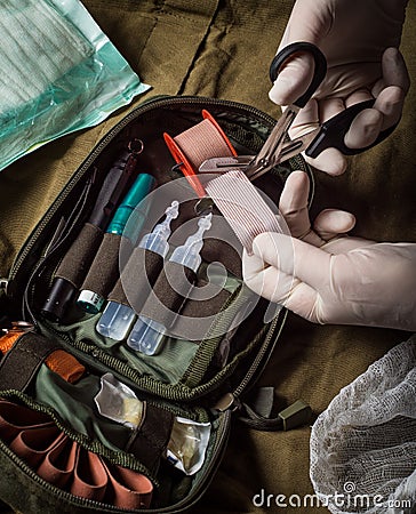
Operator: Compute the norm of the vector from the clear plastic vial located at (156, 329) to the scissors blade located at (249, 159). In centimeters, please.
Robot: 13.5 cm
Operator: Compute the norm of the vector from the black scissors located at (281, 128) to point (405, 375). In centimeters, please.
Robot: 18.5 cm
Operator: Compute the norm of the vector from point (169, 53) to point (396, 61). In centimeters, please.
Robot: 18.9 cm
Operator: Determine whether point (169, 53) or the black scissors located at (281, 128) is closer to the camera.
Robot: The black scissors located at (281, 128)
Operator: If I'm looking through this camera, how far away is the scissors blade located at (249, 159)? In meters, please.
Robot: 0.764 m
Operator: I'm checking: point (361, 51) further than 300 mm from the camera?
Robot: Yes
